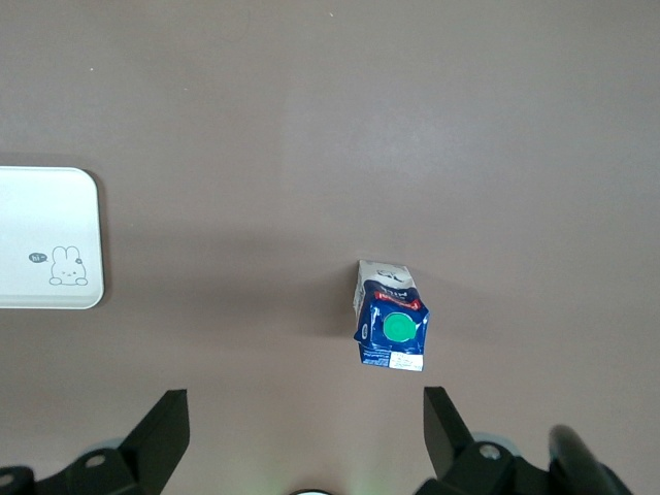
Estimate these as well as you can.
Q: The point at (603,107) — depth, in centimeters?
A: 60.1 cm
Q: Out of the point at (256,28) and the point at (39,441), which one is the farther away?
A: The point at (39,441)
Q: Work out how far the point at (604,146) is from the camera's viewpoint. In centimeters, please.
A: 61.1 cm
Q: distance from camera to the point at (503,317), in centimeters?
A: 65.5 cm
